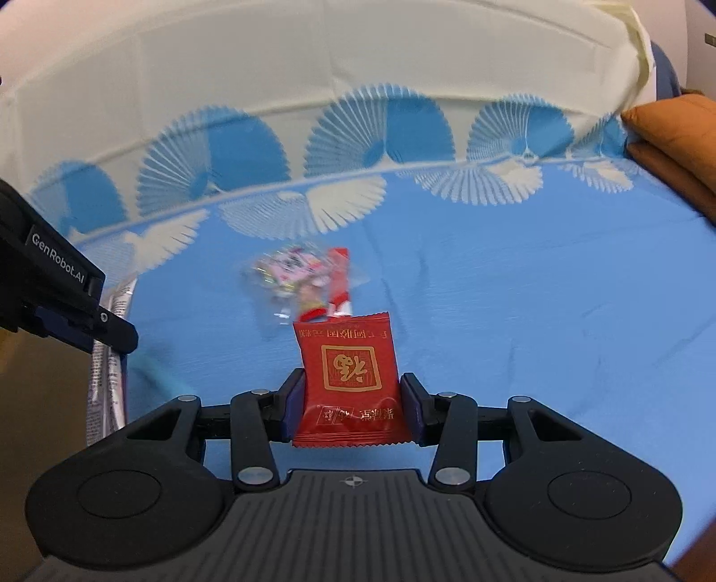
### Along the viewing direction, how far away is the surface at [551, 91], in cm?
49.2 cm

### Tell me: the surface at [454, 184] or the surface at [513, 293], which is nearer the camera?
The surface at [513, 293]

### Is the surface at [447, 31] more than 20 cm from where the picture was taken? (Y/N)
Y

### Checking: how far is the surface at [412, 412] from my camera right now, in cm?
10.3 cm

